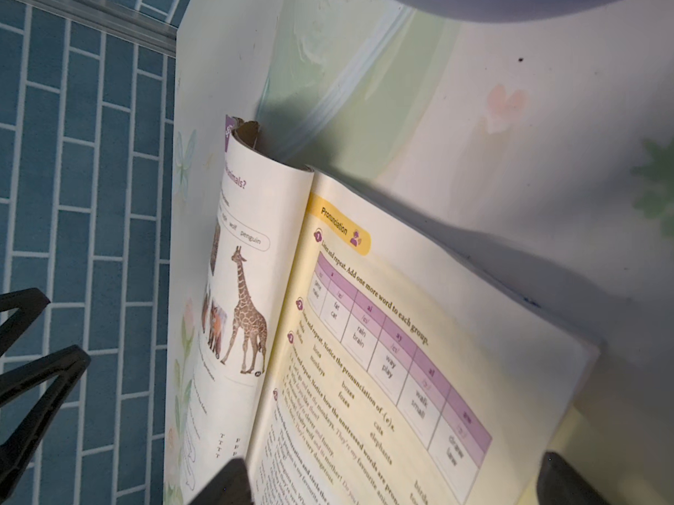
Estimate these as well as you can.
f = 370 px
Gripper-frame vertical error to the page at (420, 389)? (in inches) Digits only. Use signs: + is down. 0.9
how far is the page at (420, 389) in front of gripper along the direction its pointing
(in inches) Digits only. 1.9
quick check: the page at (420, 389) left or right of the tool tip right
